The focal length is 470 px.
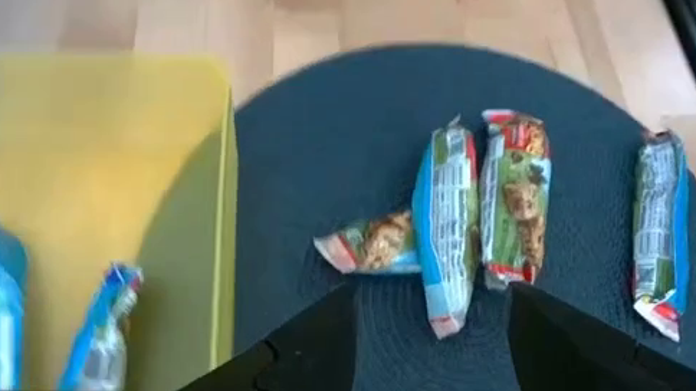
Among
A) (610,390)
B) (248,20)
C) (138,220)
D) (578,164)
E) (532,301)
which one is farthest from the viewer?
(248,20)

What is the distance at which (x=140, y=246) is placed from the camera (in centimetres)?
26.8

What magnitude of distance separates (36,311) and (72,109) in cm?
11.1

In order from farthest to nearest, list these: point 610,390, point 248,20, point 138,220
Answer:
point 248,20 → point 138,220 → point 610,390

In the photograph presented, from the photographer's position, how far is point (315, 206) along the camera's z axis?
284 mm

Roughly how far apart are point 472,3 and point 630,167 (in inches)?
6.90

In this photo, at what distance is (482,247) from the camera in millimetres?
245

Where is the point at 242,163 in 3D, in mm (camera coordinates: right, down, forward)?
(-65, -20, 294)

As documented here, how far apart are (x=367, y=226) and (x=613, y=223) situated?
16.6 cm

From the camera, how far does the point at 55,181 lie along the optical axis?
11.10 inches

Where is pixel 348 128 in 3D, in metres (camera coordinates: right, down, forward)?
(0.001, -0.044, 0.310)

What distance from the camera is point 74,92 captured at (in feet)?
0.844

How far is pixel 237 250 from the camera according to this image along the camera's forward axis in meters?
0.269

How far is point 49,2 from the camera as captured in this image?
1.122ft

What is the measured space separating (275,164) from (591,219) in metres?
0.206

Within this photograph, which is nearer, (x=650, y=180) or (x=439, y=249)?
(x=439, y=249)

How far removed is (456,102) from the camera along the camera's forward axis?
1.068 ft

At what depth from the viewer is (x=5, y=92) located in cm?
25.6

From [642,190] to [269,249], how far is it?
23.9cm

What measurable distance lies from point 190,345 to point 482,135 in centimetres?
22.2

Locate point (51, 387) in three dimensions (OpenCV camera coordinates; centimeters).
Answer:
(-14.6, 9.5, 23.2)

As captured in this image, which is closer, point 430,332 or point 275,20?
point 430,332

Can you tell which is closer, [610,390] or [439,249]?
[610,390]
